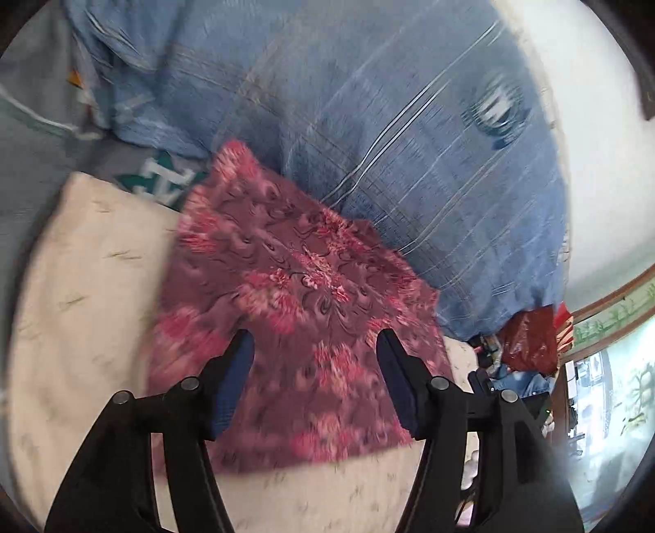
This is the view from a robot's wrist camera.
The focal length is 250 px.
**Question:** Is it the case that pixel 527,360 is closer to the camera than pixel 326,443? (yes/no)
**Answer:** No

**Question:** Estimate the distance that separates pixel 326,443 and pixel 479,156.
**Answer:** ~412 mm

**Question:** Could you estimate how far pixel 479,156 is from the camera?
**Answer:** Estimated at 290 mm.

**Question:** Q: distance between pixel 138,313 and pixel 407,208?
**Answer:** Approximately 345 mm.

